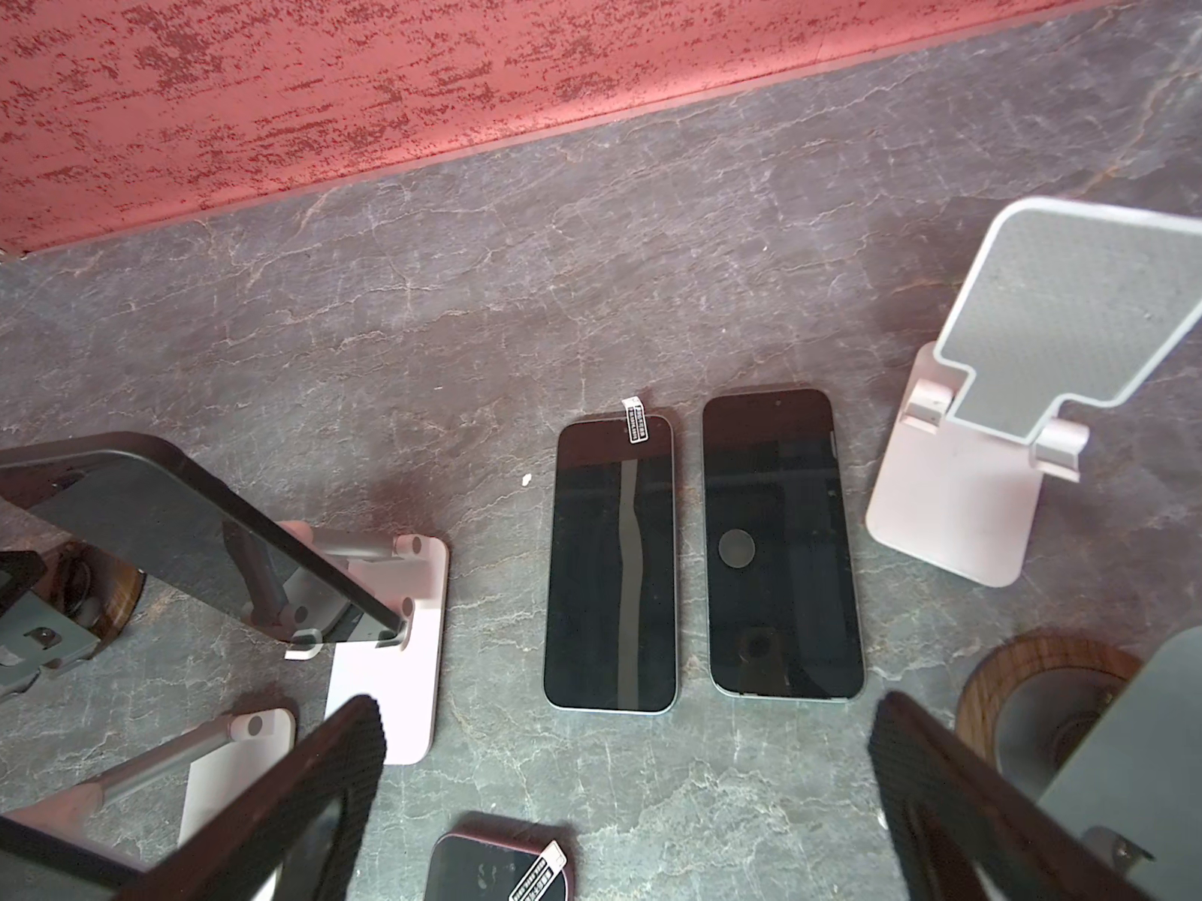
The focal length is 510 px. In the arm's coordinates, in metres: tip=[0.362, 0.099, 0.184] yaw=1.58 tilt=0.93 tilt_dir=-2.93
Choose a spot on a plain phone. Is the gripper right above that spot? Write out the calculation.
Plain phone: pixel (114, 486)
Spot straight below the gripper: (707, 701)
Error right in the image ≈ -0.164 m
Error up in the image ≈ 0.062 m
Image right, in the arm's axes = (cos(yaw), sin(yaw)) = (cos(1.58), sin(1.58)) = (-0.009, 1.000)
Image up, in the arm's axes = (-sin(yaw), cos(yaw)) = (-1.000, -0.009)
Move = error right · image right + error up · image up = -0.164 · (-0.009, 1.000) + 0.062 · (-1.000, -0.009) = (-0.061, -0.165) m
Goal = tip + move = (0.362, 0.099) + (-0.061, -0.165) = (0.301, -0.066) m
Length of the move = √((-0.061)² + (-0.165)²) = 0.176 m
Lined up (within 0.02 m)? 0.176 ≥ 0.02, so no
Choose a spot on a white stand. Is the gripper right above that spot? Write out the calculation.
White stand: pixel (955, 489)
Spot straight below the gripper: (707, 701)
Error right in the image ≈ 0.128 m
Error up in the image ≈ 0.087 m
Image right, in the arm's axes = (cos(yaw), sin(yaw)) = (cos(1.58), sin(1.58)) = (-0.009, 1.000)
Image up, in the arm's axes = (-sin(yaw), cos(yaw)) = (-1.000, -0.009)
Move = error right · image right + error up · image up = 0.128 · (-0.009, 1.000) + 0.087 · (-1.000, -0.009) = (-0.088, 0.127) m
Goal = tip + move = (0.362, 0.099) + (-0.088, 0.127) = (0.274, 0.226) m
Length of the move = √((-0.088)² + 0.127²) = 0.155 m
Lined up (within 0.02 m)? 0.155 ≥ 0.02, so no
